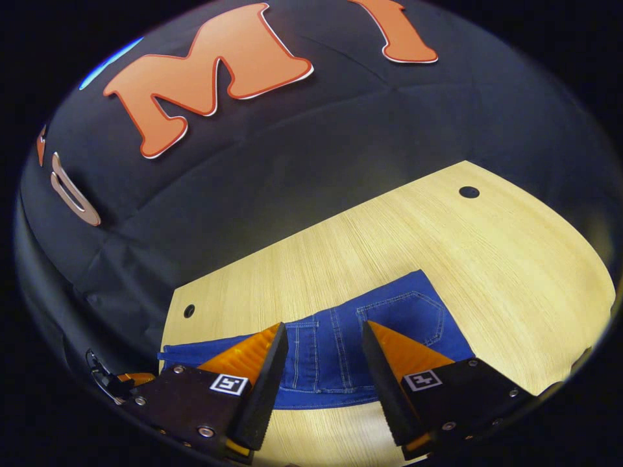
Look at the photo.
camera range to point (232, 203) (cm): 41.0
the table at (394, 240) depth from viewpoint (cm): 38.8
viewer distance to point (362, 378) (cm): 20.2
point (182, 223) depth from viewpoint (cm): 41.2
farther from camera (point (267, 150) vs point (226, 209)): point (226, 209)
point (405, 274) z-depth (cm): 31.8
